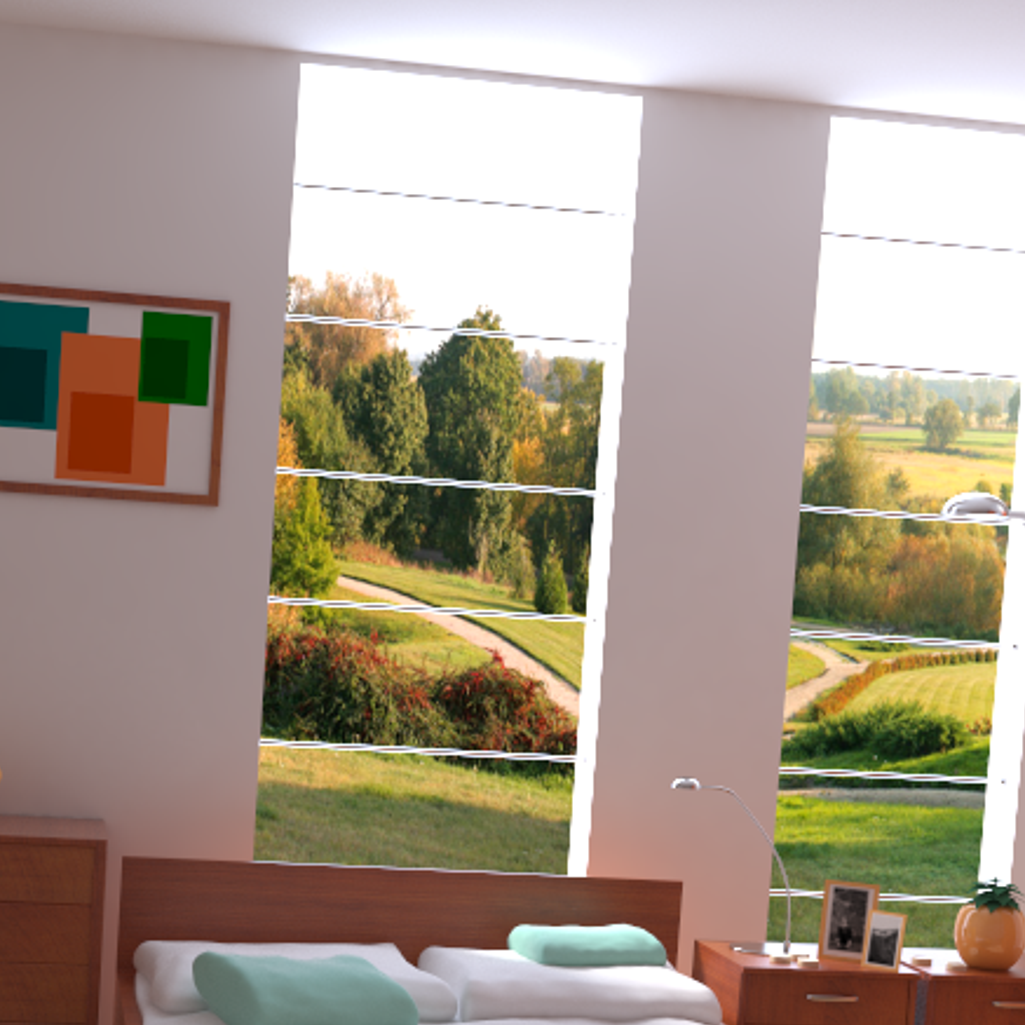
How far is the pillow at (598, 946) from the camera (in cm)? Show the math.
Endpoints: (508, 948), (664, 946)
Actual size ≈ 37.7 cm
Size in pixels = sqrt((664 - 508)^2 + (948 - 946)^2) = 156 px
Focal length ≈ 2080 px
Depth = focal length * actual size / size in pixels = 2080 * 37.7 / 156 = 502.7 cm
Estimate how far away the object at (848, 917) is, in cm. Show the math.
Endpoints: (852, 882), (843, 962)
Actual size ≈ 19.6 cm
Size in pixels = sqrt((852 - 843)^2 + (962 - 882)^2) = 81 px
Depth = focal length * actual size / size in pixels = 2080 * 19.6 / 81 = 503.3 cm
